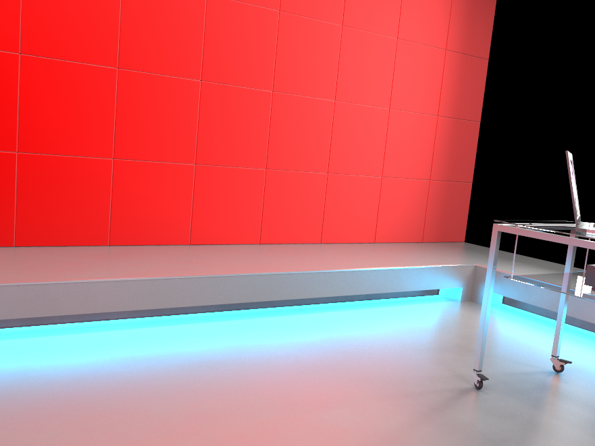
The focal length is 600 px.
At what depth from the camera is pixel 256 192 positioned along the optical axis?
154 inches

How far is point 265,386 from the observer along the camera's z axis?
7.37 feet

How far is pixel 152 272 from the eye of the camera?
286 centimetres

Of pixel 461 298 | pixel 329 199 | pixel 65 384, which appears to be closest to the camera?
pixel 65 384

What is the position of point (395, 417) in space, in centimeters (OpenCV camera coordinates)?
(34, 68, 209)

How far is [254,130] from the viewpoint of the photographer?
151 inches

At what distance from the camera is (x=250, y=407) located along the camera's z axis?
205 cm

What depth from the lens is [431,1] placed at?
4.47 meters

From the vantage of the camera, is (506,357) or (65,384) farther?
(506,357)

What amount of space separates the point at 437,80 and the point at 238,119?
5.74ft

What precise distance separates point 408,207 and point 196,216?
1775 millimetres

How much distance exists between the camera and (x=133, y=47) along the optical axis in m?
3.33

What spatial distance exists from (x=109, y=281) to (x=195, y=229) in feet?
3.62

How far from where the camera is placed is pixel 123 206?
3433 mm

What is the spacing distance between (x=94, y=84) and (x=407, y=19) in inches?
91.4

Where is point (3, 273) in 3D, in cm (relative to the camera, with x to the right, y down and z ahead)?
(-128, 22, 257)

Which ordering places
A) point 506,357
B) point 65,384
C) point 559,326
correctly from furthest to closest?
point 506,357
point 559,326
point 65,384

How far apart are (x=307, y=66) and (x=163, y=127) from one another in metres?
1.09

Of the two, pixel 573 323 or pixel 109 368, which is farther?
pixel 573 323

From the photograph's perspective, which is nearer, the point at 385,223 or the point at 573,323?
the point at 573,323

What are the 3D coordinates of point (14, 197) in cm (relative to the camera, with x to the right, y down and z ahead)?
(-148, -13, 311)

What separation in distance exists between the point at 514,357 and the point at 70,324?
2106mm

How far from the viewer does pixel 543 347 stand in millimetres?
3103
